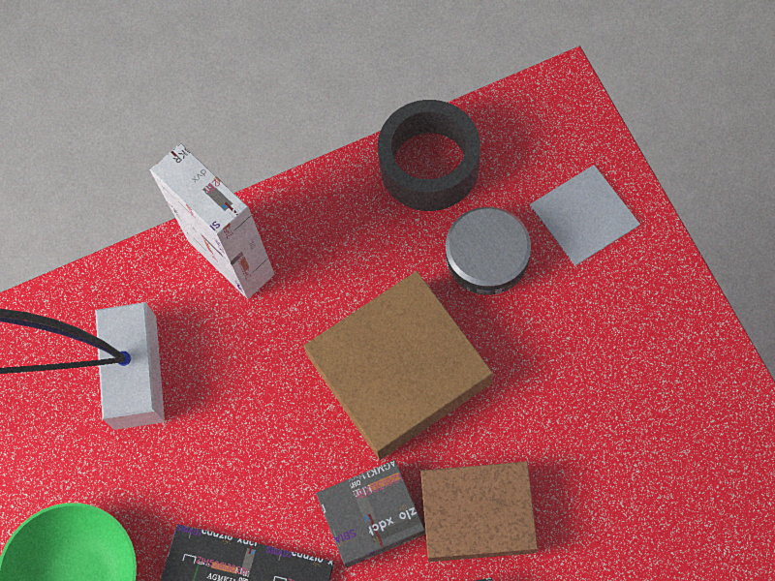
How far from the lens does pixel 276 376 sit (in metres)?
1.250

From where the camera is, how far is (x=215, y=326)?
127.1 cm

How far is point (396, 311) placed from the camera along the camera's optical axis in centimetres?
122.5

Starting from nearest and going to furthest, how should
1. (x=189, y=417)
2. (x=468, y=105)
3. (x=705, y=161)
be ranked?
(x=189, y=417) < (x=468, y=105) < (x=705, y=161)

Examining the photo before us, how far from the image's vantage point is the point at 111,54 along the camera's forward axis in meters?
2.382

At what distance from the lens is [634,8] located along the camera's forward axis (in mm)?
2356

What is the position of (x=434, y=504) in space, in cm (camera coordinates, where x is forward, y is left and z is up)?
(116.9, -4.4, -19.9)

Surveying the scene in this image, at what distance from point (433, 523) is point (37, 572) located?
1.242ft

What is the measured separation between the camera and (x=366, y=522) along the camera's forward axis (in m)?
1.170

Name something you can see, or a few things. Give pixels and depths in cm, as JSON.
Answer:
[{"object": "can", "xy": [487, 250], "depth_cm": 124.6}, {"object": "box", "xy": [213, 220], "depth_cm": 111.9}]

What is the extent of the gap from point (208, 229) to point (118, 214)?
1190 mm

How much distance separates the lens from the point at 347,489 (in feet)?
3.876

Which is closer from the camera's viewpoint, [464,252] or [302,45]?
[464,252]

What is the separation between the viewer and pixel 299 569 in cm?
117.5

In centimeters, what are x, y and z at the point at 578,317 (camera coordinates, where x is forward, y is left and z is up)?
(125.5, -19.1, -2.7)

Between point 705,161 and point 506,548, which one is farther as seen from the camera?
point 705,161

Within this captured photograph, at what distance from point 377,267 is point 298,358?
0.405ft

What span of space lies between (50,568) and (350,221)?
45.1cm
